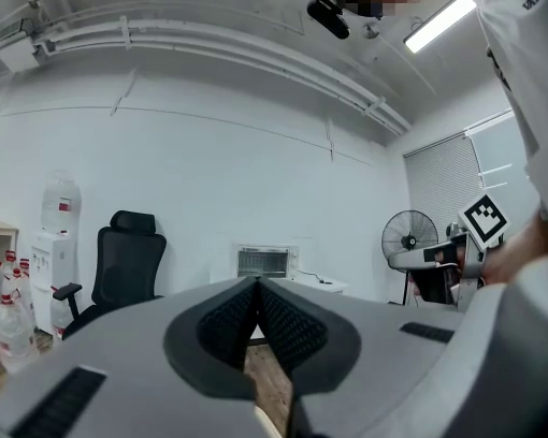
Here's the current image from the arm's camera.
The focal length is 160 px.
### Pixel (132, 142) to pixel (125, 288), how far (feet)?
4.0

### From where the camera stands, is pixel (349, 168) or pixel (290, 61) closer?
pixel (290, 61)

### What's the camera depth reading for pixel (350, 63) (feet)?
5.2

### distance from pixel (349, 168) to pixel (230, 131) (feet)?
5.1

